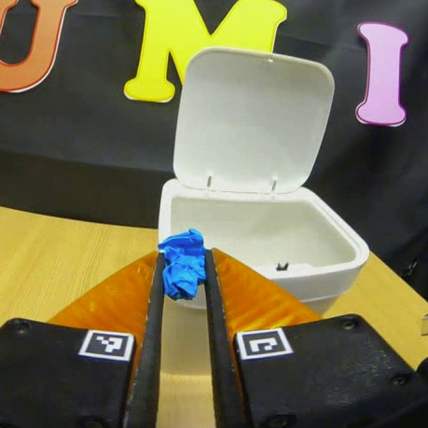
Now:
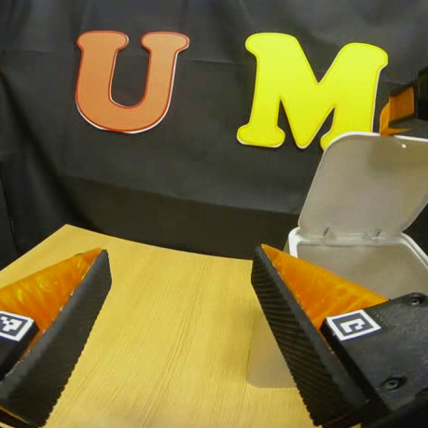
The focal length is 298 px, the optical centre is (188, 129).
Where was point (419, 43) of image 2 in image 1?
[324, 2]
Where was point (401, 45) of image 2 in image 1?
[304, 2]
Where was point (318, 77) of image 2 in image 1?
[210, 29]
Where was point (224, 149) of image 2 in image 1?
[111, 106]
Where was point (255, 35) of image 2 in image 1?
out of view
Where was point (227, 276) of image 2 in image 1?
[125, 246]
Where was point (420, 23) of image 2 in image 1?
out of view
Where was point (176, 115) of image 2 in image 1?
[62, 71]
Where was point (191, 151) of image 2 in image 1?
[76, 109]
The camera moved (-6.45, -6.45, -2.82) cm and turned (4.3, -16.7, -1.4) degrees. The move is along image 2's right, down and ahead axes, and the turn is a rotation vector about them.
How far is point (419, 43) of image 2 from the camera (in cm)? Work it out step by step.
Same point in image 1: (324, 2)
Lens distortion: too large to triangulate
Estimated depth ≈ 57.0 cm
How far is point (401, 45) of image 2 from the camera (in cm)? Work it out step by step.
Same point in image 1: (304, 2)
Lens distortion: too large to triangulate
Estimated depth ≈ 58.5 cm
